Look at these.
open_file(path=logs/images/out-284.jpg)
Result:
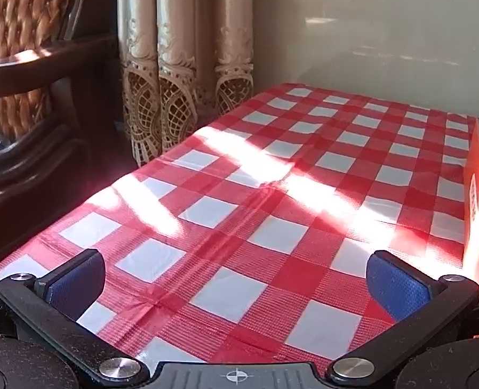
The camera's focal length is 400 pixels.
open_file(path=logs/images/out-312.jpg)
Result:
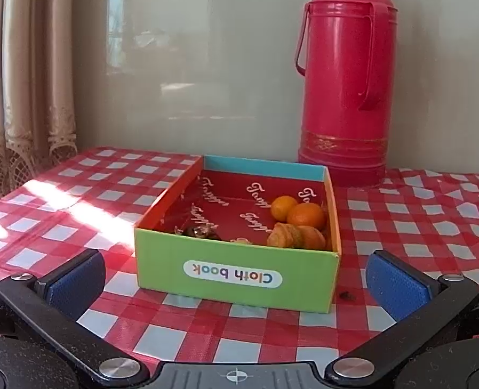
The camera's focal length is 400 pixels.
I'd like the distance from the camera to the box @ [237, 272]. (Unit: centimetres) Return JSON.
{"answer_cm": 31.1}
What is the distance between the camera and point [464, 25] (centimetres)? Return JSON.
{"answer_cm": 62.6}
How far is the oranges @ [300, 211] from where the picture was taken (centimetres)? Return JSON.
{"answer_cm": 43.1}
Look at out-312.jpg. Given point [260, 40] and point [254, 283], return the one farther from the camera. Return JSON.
{"answer": "point [260, 40]"}
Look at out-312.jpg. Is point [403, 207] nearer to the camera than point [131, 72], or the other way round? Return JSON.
{"answer": "point [403, 207]"}
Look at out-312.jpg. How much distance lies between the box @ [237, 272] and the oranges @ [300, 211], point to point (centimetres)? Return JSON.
{"answer_cm": 14.4}
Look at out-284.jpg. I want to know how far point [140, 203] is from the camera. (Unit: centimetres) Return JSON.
{"answer_cm": 29.7}
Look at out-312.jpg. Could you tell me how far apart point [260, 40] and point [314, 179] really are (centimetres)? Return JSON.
{"answer_cm": 33.3}
